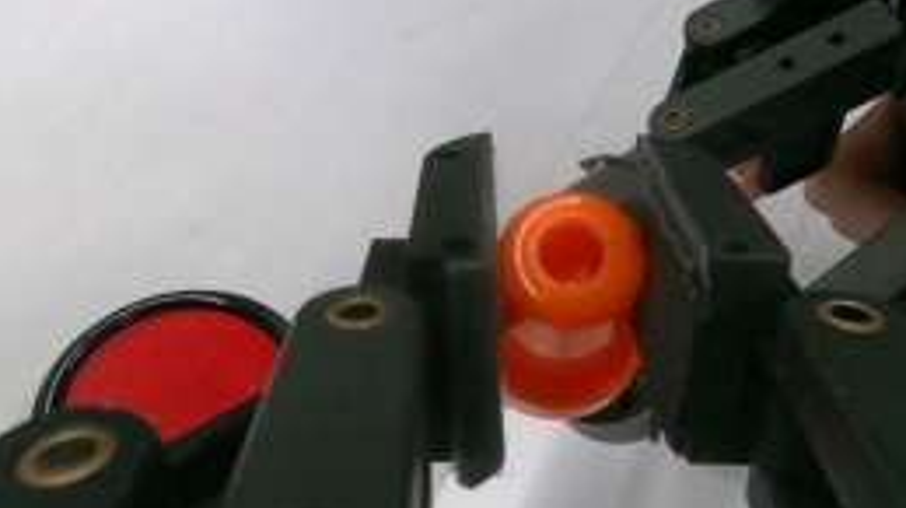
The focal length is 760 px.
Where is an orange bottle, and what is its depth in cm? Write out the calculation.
Position in the image: (568, 261)
Endpoints: (571, 194), (571, 415)
Apparent size = 415 - 194 = 221 px
Real size ≈ 3.2 cm
Distance from the camera = focal length × real size / apparent size = 760 × 3.2 / 221 = 11.0 cm
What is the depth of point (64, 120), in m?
0.264
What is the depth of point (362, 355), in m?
0.071
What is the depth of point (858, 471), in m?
0.061
